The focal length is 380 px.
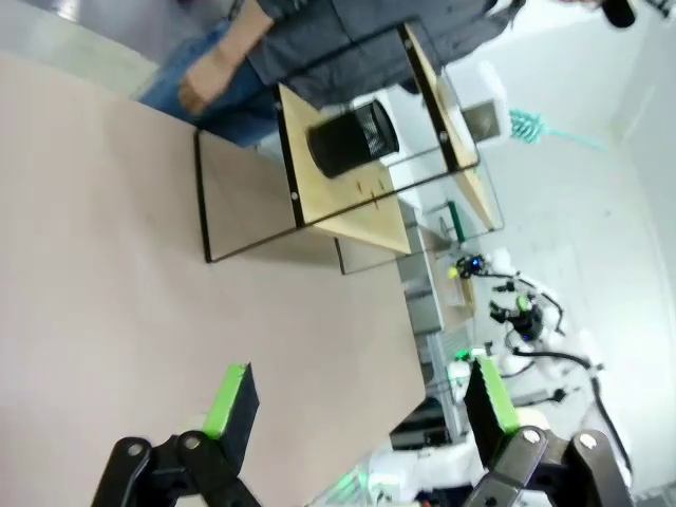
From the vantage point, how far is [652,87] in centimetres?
235.4

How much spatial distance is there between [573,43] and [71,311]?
137.64 inches

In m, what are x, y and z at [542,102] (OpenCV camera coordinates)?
(1.960, -1.699, 3.197)

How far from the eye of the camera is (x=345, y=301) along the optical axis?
0.869 meters

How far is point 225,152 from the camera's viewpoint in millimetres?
615

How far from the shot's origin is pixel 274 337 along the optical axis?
597 mm

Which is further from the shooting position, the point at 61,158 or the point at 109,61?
the point at 109,61

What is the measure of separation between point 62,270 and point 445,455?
997 mm

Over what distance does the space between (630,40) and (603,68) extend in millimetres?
443

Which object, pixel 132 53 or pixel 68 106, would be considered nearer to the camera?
pixel 68 106

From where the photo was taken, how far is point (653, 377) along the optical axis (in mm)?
3134

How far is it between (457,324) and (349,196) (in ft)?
7.028

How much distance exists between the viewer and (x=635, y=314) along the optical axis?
3350 mm

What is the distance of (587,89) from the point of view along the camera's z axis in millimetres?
2898

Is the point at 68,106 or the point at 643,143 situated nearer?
the point at 68,106

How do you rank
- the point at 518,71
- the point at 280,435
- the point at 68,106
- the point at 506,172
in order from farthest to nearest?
the point at 506,172
the point at 518,71
the point at 280,435
the point at 68,106

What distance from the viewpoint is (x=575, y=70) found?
2.652 m

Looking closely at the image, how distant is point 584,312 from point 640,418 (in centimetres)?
146.0

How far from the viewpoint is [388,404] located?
0.909 m

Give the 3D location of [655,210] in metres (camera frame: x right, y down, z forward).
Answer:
(3.409, -0.689, 3.178)

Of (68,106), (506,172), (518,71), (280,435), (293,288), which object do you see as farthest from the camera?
(506,172)

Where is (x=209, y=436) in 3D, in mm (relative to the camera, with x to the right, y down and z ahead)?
(-39, 47, 97)

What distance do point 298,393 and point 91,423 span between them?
361mm
